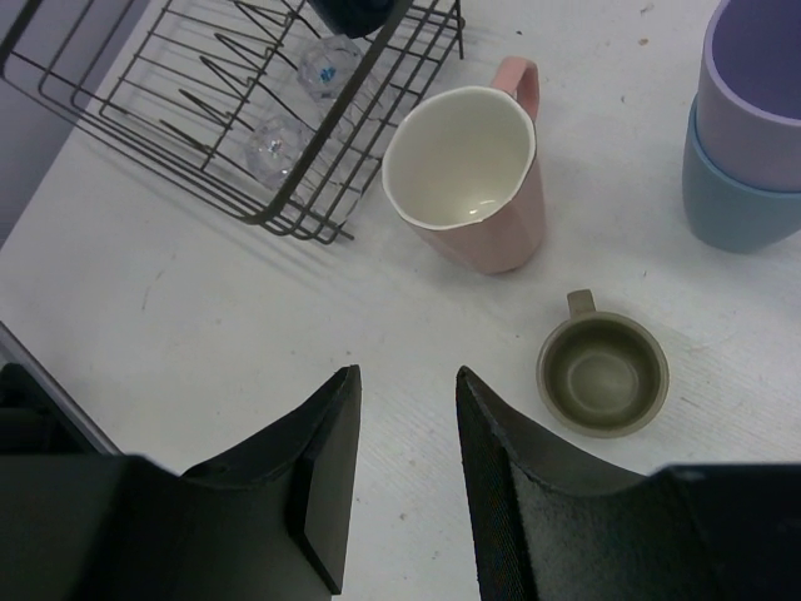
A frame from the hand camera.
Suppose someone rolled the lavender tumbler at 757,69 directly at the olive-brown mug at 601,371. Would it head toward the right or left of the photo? left
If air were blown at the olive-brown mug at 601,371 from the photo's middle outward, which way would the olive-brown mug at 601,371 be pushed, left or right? right
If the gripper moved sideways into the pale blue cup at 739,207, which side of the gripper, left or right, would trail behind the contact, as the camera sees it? left
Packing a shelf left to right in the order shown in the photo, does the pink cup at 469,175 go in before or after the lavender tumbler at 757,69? before
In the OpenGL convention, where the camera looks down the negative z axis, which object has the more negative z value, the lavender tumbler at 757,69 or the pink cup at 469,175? the pink cup
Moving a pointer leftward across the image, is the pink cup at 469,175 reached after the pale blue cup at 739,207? yes
